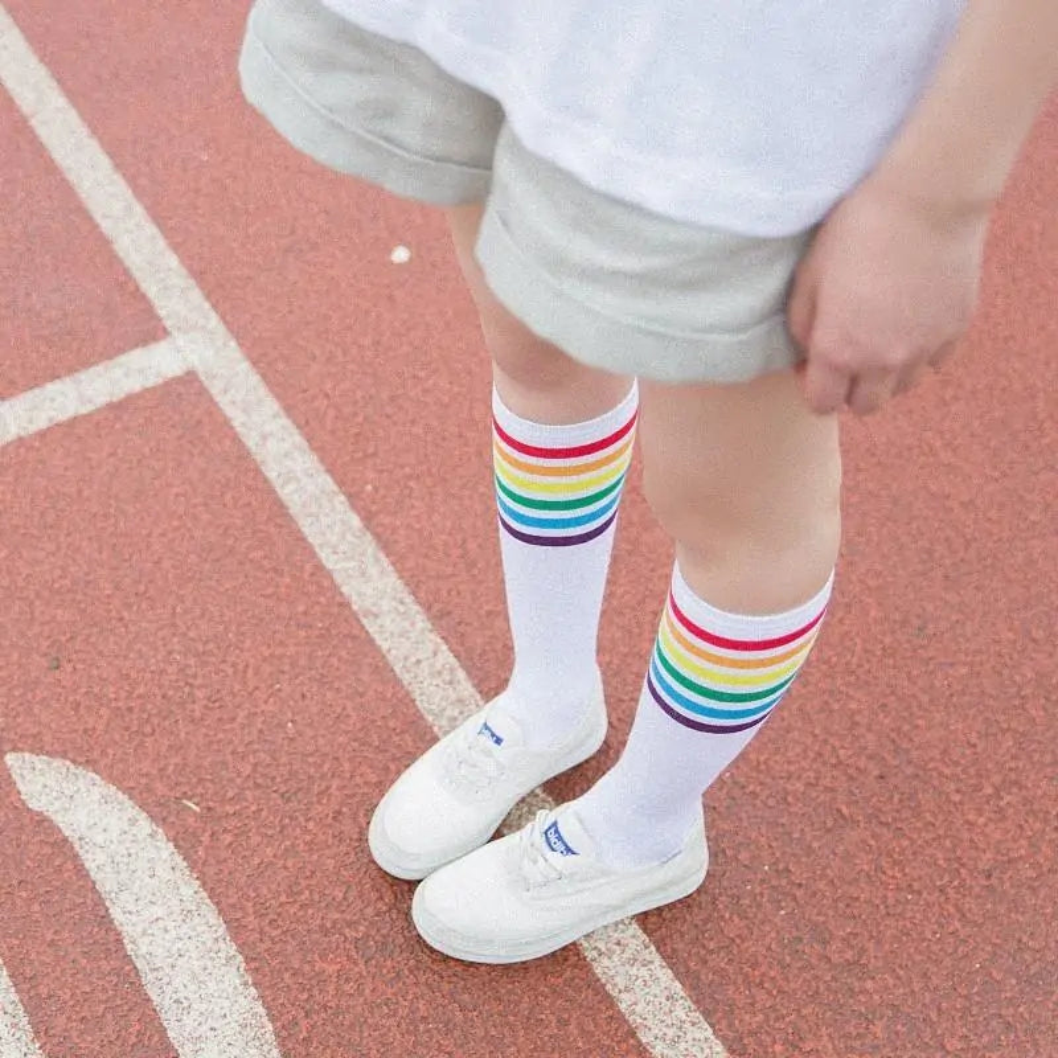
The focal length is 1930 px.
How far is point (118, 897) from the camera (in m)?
1.605
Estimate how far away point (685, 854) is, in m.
1.577
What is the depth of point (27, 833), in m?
1.637
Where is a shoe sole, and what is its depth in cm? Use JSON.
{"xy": [549, 940], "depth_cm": 156.1}
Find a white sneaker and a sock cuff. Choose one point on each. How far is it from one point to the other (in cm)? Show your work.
White sneaker: at (544, 890), depth ≈ 155.2 cm
Sock cuff: at (749, 622), depth ≈ 126.7 cm
Gap across the image ≈ 26.5 cm
Depth gap = 155.2 - 126.7 = 28.5 cm
Distance = √(gap across the image² + depth gap²) = √(26.5² + 28.5²) = 38.9 cm
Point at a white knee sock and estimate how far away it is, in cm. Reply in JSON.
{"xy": [556, 558], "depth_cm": 145.2}
